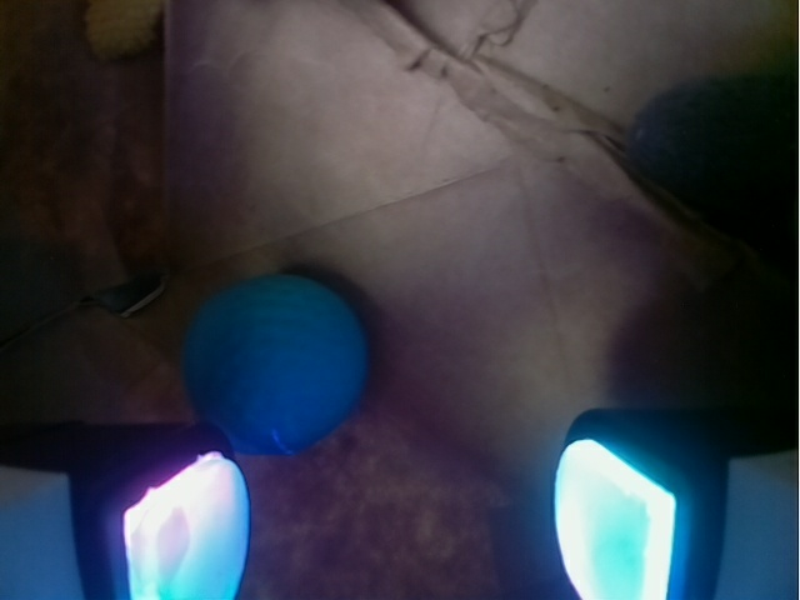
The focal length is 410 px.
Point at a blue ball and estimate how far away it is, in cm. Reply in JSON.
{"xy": [276, 346], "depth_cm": 8.4}
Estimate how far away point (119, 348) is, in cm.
9.4
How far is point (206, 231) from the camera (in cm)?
10.9
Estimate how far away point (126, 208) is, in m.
0.105
